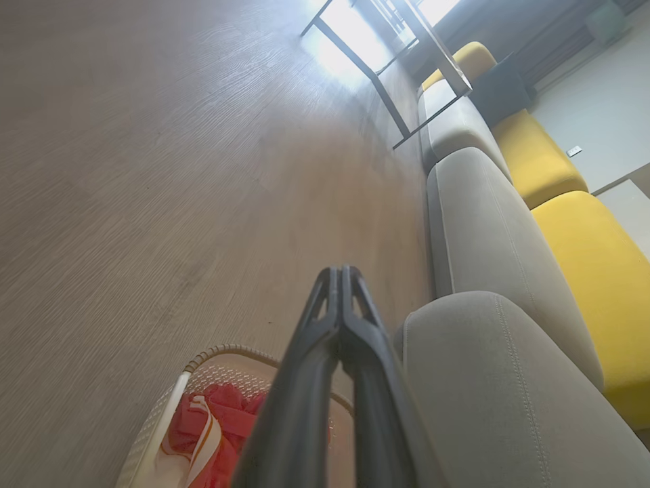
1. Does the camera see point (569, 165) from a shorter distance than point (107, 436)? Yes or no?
No.
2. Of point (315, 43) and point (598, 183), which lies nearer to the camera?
Point (315, 43).
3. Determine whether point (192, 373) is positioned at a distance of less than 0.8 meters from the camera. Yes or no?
Yes.
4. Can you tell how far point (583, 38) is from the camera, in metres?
3.0 meters.
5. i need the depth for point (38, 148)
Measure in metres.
0.5 meters.
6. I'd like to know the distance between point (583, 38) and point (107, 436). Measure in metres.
4.5 meters.
